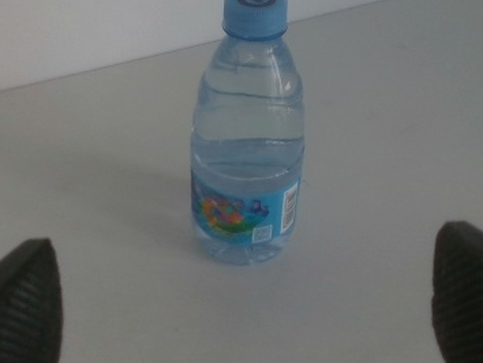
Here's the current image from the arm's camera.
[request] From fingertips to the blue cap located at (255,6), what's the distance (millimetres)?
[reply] approximately 203 mm
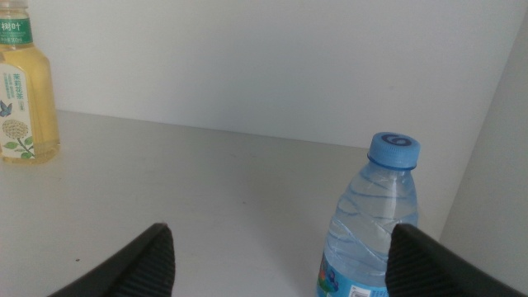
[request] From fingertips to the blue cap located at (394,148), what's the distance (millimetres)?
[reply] approximately 143 mm
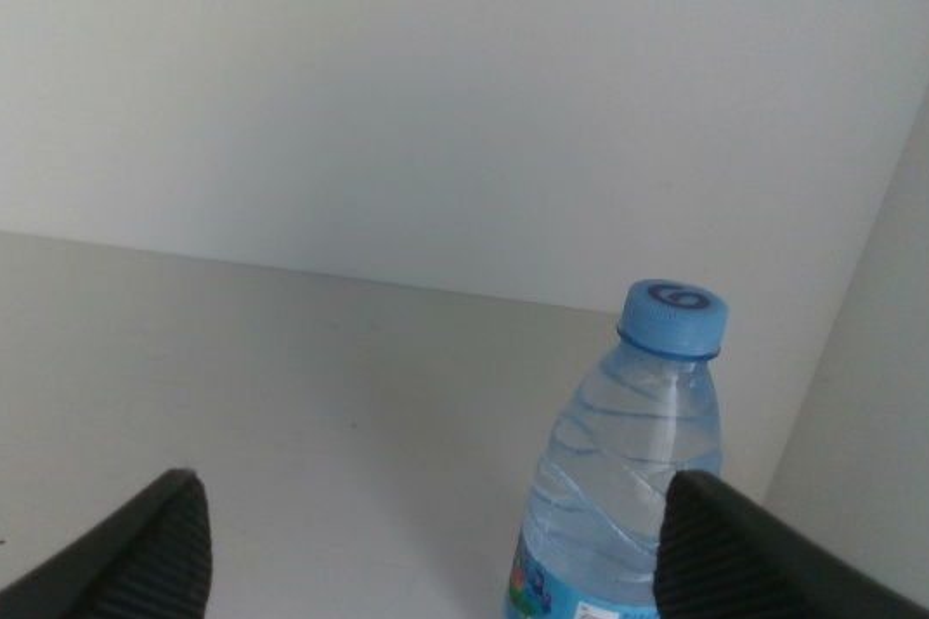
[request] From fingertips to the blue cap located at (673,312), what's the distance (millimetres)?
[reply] approximately 142 mm
